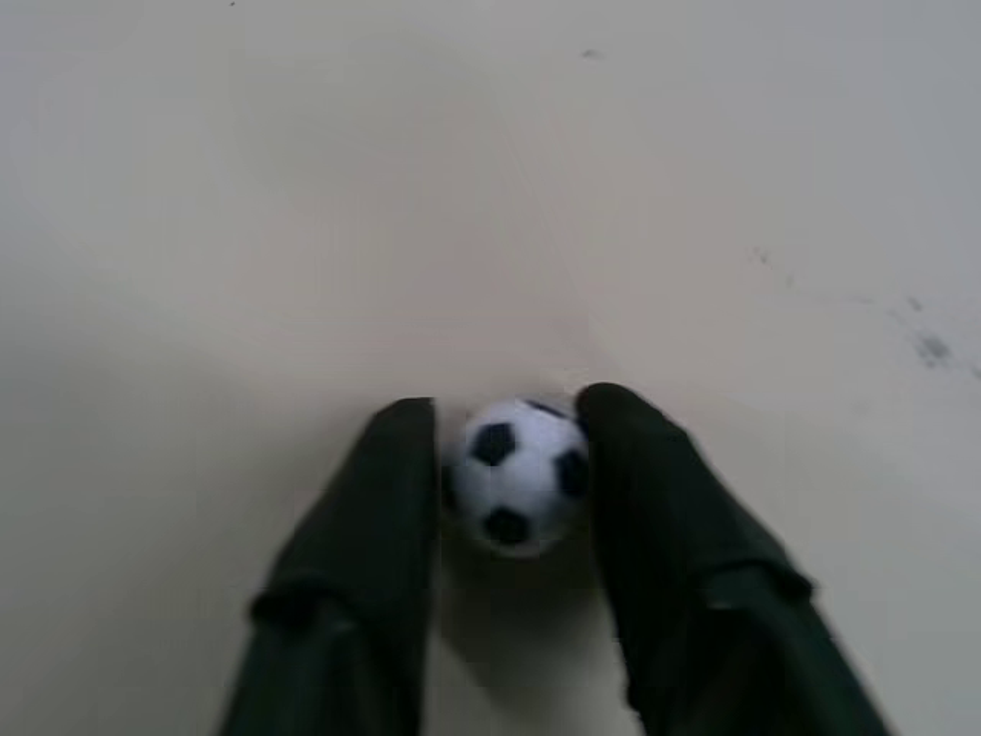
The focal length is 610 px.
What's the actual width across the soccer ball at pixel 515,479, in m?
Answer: 0.019
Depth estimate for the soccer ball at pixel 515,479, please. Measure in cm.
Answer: 7.9
